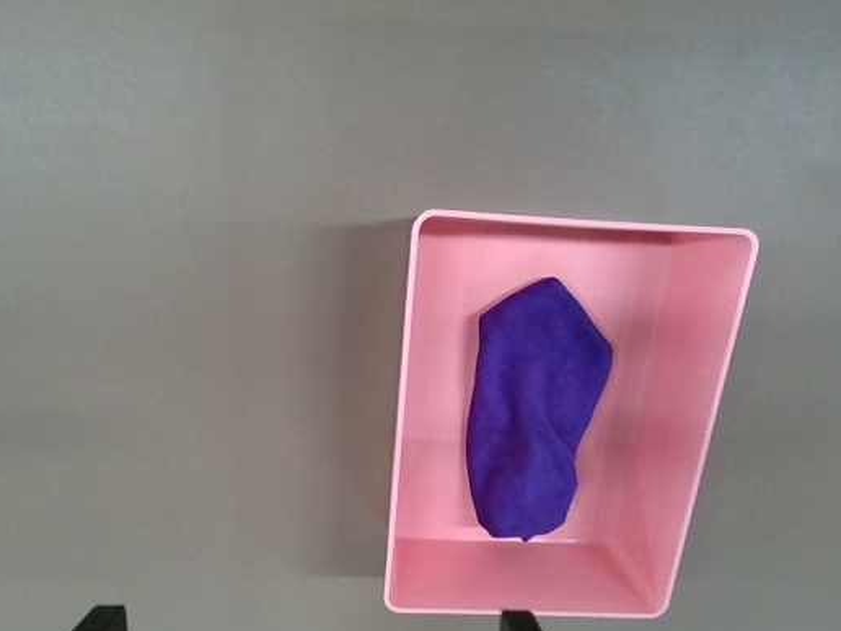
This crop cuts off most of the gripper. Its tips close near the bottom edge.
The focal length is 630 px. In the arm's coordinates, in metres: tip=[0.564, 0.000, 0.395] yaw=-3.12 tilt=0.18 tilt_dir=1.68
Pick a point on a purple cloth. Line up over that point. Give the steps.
Purple cloth: pixel (545, 357)
Going straight down, the gripper lands at: (336, 328)
Gap right in the picture ≈ 0.176 m
Gap up in the picture ≈ -0.024 m
Picture right, in the arm's axes = (cos(yaw), sin(yaw)) = (cos(-3.12), sin(-3.12)) = (-1.000, -0.022)
Picture up, in the arm's axes = (-sin(yaw), cos(yaw)) = (0.022, -1.000)
Move = gap right × picture right + gap up × picture up = 0.176 × (-1.000, -0.022) + (-0.024) × (0.022, -1.000) = (-0.177, 0.020) m
Goal = tip + move = (0.564, 0.000) + (-0.177, 0.020) = (0.387, 0.020) m
Distance to move = √((-0.177)² + 0.020²) = 0.178 m
Lined up before the move (within 0.02 m)? 0.178 ≥ 0.02, so no
